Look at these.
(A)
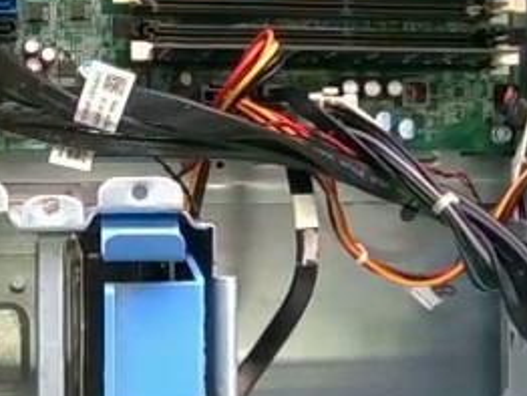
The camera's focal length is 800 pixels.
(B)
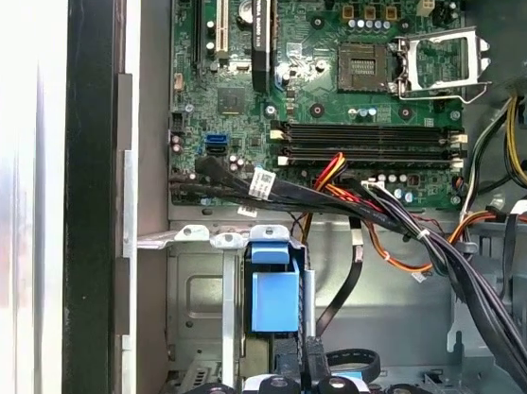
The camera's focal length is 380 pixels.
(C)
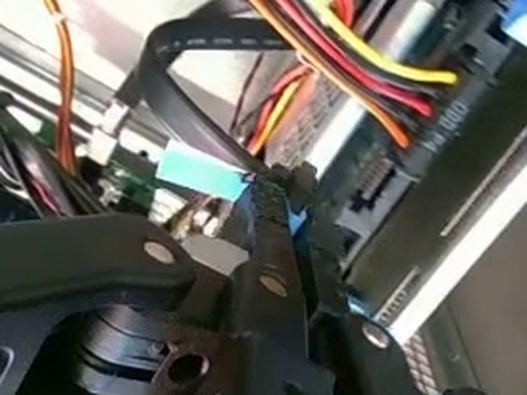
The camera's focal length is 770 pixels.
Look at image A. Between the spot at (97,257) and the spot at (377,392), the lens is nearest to the spot at (97,257).
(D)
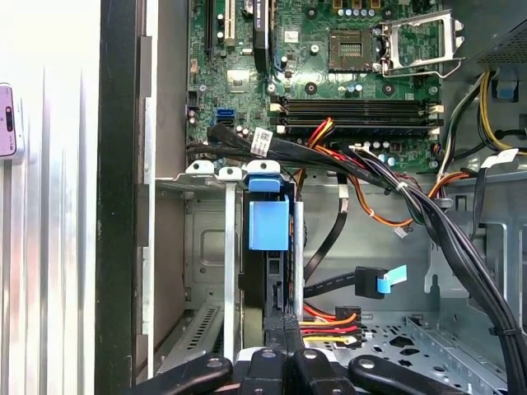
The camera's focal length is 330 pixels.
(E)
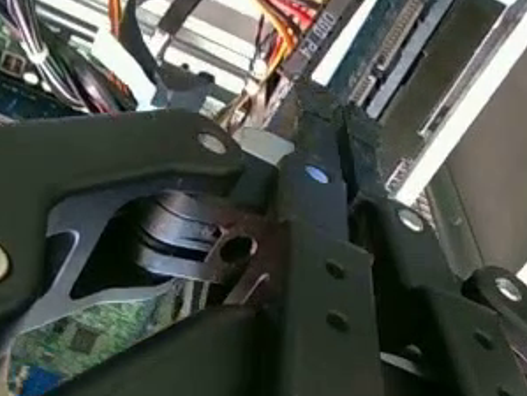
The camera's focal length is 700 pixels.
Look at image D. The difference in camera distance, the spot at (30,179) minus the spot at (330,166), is three inches.
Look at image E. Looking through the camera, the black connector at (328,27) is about six inches away.
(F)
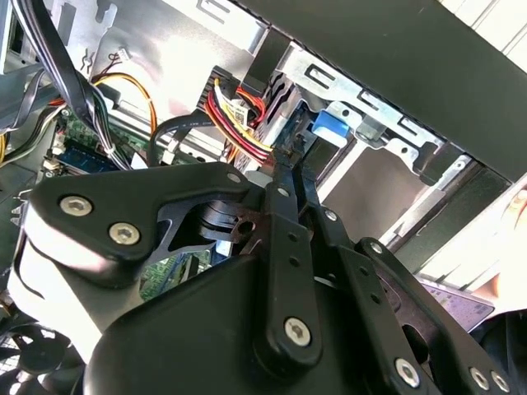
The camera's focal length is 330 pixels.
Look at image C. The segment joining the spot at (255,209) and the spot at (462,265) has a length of two inches.
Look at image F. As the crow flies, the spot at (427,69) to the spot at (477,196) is three inches.
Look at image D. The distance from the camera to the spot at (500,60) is eleven inches.
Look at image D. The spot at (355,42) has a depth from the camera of twelve inches.
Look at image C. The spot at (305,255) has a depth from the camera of six inches.
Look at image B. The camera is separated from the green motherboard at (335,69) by twelve inches.
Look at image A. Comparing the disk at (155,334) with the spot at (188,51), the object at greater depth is the spot at (188,51).
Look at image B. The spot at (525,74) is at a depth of ten inches.
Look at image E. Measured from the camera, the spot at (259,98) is ten inches away.
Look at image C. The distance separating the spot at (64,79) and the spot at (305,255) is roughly seven inches.
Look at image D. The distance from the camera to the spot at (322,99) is twelve inches.
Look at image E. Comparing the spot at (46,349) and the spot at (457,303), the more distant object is the spot at (46,349).
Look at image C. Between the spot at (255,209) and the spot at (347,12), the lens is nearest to the spot at (255,209).
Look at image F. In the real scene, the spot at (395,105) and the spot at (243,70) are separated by seven inches, point to point.
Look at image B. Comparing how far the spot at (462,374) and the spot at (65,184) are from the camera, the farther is the spot at (462,374).
